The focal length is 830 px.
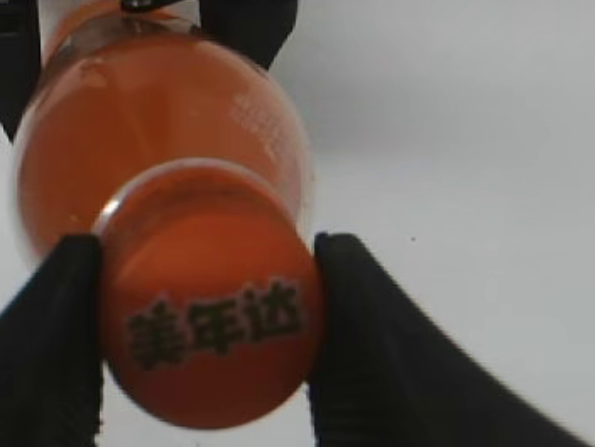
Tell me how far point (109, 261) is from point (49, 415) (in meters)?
0.027

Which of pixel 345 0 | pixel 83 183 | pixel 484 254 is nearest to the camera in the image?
pixel 83 183

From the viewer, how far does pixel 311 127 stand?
35.1 centimetres

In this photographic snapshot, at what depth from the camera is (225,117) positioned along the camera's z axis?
0.137 meters

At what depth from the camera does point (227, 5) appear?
21.8cm

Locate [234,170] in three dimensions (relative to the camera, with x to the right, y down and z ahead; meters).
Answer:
(-0.009, -0.007, 0.117)

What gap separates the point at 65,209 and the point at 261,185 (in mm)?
38

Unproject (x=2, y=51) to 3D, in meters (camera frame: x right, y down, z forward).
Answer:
(-0.078, -0.045, 0.211)

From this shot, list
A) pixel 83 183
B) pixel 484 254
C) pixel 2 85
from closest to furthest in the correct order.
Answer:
pixel 83 183, pixel 2 85, pixel 484 254

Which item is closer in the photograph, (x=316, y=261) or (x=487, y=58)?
(x=316, y=261)

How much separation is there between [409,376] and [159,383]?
0.033m

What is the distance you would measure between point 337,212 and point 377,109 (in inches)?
1.89

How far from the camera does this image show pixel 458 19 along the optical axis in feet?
1.148

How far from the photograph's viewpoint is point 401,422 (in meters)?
0.078

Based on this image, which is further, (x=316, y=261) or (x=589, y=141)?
(x=589, y=141)

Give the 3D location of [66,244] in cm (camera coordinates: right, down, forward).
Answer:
(-3.1, 0.3, 11.2)

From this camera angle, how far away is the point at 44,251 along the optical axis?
0.462 feet

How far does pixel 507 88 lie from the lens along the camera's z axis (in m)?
0.364

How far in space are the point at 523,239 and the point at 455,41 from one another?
9.6 cm

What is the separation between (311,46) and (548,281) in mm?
156

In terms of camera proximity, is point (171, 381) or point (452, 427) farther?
point (171, 381)

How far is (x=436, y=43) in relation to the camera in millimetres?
351

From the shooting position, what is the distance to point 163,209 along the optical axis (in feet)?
0.345
